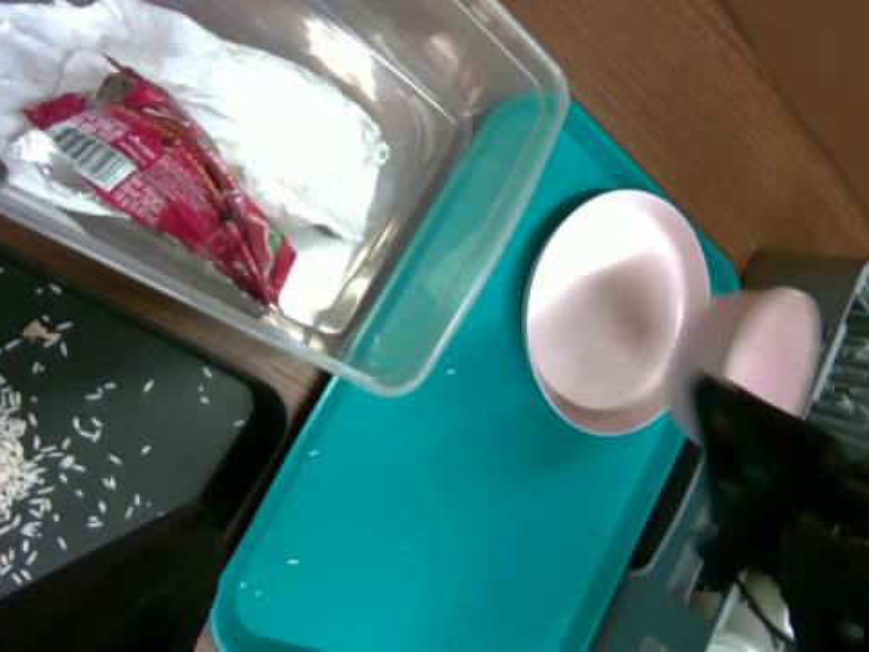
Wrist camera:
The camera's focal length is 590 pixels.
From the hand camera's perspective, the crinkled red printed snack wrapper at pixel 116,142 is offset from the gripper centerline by 1.4 inches up.
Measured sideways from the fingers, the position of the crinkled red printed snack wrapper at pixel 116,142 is 6.3 inches to the left.
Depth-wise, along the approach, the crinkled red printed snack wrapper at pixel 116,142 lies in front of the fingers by 7.0 inches.
